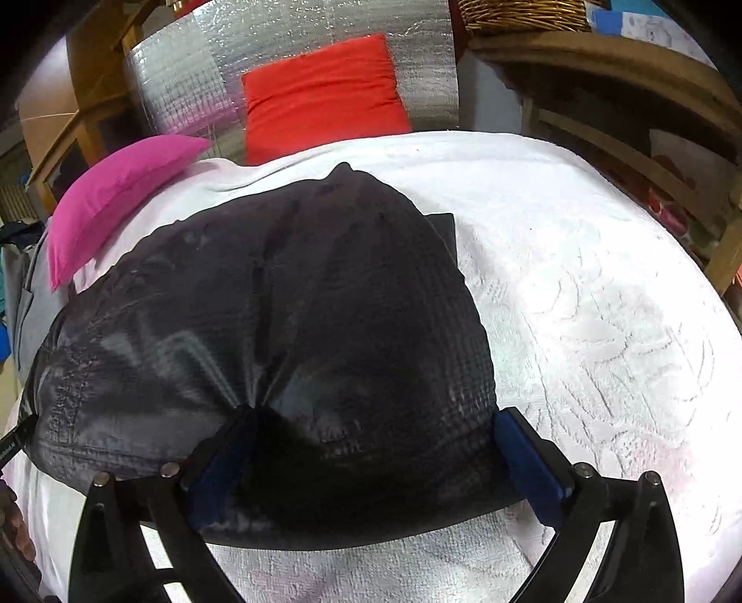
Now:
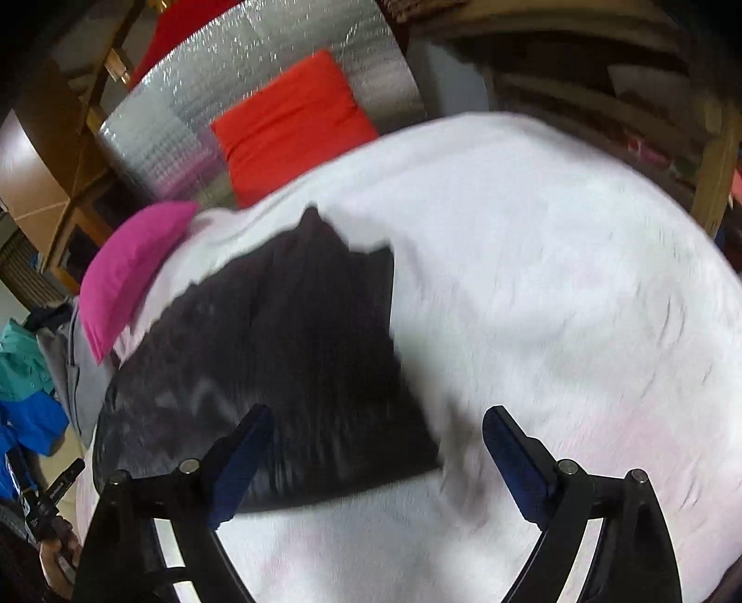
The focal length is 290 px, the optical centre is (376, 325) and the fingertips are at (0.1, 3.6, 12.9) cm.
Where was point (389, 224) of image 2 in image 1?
[437, 203]
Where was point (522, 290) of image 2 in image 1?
[586, 301]
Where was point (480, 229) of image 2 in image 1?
[539, 234]
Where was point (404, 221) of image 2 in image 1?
[455, 205]
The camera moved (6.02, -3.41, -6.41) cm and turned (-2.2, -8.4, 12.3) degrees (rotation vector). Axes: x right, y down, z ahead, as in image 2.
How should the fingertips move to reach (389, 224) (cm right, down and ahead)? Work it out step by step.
Same point in image 1: (437, 203)
Lens distortion: small
Without the rotation = (437, 203) rotated by (2.2, 8.4, -12.3) degrees = (454, 169)
Parallax in x = 454 - 389 = 65 px
Pixels from centre = 454 - 376 = 78 px
Depth = (focal length × move right - pixels from centre × move ahead) / parallax = (290 × 6.02 - 78 × (-6.41)) / 65 = (1745.8 - (-499.98)) / 65 = 2245.78 / 65 = 34.6 cm
Right of the camera ≈ 1.6 cm
Down from the camera ≈ -12.7 cm
From the fingertips = (right, down, depth) - fingertips = (1.6, -12.7, 34.6) - (0.1, 3.6, 12.9) = (1.5, -16.3, 21.7) cm
Is that point where the fingertips would close? no
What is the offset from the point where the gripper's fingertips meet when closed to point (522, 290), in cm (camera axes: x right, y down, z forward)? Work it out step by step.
Same point in image 1: (586, 301)
Lens distortion: too large to triangulate
Depth by eye ≈ 22.2 cm
Right of the camera ≈ 12.4 cm
Down from the camera ≈ -3.0 cm
From the fingertips = (right, down, depth) - fingertips = (12.4, -3.0, 22.2) - (0.1, 3.6, 12.9) = (12.3, -6.6, 9.3) cm
Is that point where the fingertips would close? no
